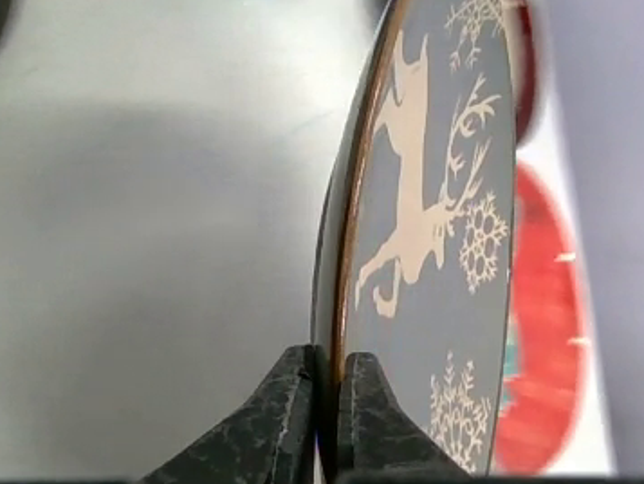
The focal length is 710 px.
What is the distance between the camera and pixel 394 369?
17.1 centimetres

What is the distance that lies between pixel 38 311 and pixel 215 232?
3.45 inches

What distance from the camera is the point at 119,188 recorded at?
280 mm

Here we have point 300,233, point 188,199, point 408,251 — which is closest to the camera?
point 408,251

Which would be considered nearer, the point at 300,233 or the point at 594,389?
the point at 300,233

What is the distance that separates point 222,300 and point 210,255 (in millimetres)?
20

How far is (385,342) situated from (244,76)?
0.209 m

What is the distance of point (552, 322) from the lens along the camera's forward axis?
0.524 meters

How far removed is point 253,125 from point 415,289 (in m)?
0.179

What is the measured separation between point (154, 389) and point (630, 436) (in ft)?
1.858

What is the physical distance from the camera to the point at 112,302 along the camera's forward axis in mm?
269

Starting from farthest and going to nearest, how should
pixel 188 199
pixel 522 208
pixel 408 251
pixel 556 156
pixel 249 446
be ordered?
pixel 556 156 → pixel 522 208 → pixel 188 199 → pixel 408 251 → pixel 249 446

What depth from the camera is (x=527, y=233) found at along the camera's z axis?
1.699ft

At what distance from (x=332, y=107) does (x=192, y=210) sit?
0.120 metres

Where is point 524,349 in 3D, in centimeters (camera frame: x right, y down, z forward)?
(14.5, 7.7, 49.7)

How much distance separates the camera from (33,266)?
24.9 cm

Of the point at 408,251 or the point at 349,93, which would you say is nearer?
the point at 408,251

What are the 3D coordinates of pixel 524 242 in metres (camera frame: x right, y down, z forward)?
(0.149, 0.001, 0.515)

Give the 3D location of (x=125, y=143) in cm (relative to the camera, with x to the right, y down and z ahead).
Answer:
(-7.7, -3.8, 28.4)

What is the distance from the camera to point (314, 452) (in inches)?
4.49

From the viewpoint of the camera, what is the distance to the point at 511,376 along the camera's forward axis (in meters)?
0.483

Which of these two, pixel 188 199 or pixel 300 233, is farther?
pixel 300 233

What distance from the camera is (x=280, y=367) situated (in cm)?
12.9
